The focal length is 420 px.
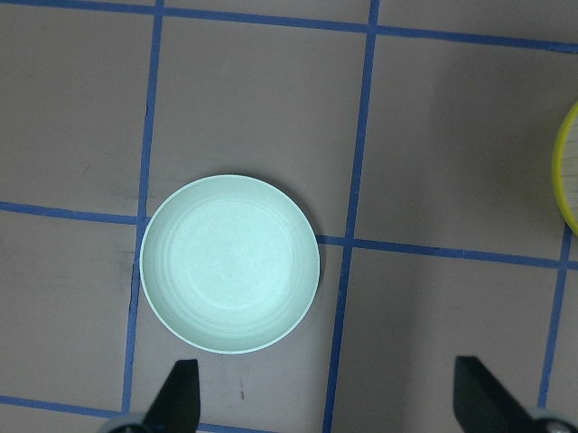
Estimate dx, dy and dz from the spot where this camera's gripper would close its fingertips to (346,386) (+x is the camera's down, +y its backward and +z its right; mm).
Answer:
(144, -333, 51)

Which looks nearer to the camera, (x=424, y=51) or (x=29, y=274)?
(x=424, y=51)

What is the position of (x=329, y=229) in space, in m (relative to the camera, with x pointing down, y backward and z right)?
(0.016, -0.483, 0.042)

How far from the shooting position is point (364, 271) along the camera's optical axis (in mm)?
484

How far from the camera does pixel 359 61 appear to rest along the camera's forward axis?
0.47m

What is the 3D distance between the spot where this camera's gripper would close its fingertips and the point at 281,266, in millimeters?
325

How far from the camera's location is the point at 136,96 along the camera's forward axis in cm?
48.4

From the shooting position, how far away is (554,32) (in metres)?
0.46

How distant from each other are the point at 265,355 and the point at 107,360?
19.3 centimetres

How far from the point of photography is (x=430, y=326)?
0.48 metres

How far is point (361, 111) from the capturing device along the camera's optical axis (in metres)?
0.47

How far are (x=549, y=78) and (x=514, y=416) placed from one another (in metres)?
0.47

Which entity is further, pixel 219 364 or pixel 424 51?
pixel 219 364

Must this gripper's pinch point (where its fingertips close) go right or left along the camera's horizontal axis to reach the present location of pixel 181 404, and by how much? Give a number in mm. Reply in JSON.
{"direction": "left", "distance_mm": 46}

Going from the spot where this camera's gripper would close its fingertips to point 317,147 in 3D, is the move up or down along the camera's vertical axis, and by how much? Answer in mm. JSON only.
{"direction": "up", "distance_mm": 137}

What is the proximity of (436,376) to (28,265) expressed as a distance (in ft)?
1.65

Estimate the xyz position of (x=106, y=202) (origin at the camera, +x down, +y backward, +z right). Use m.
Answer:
(-0.016, -0.493, -0.221)

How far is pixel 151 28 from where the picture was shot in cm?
47.9

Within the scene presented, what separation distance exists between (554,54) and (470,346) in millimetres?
342

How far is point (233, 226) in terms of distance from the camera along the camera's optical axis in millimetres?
484

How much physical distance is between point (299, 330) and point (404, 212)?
184 millimetres

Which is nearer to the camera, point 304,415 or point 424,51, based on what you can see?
point 424,51

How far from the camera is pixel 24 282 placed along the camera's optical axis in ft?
1.65

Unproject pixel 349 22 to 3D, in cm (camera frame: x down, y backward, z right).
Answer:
(-21.8, -46.9, 6.4)

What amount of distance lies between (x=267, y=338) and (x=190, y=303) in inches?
3.93
